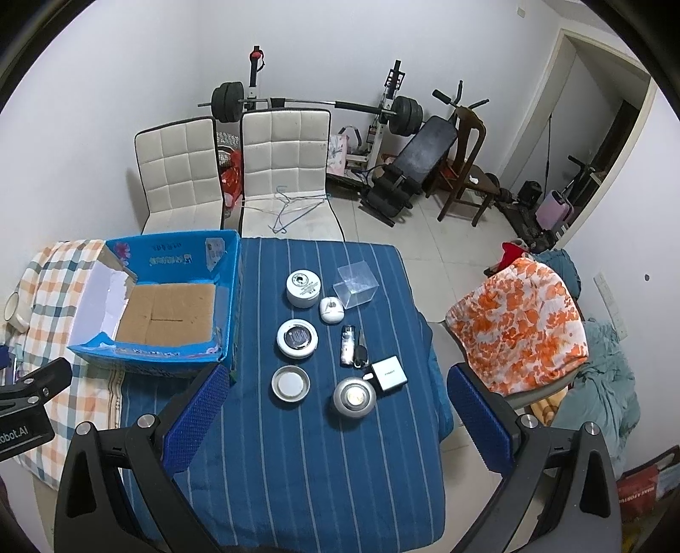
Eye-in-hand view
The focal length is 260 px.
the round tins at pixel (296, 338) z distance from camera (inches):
18.0
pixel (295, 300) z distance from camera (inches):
19.7
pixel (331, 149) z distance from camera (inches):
75.7
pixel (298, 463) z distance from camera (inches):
14.0
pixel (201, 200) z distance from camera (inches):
42.4
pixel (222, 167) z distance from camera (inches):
60.1
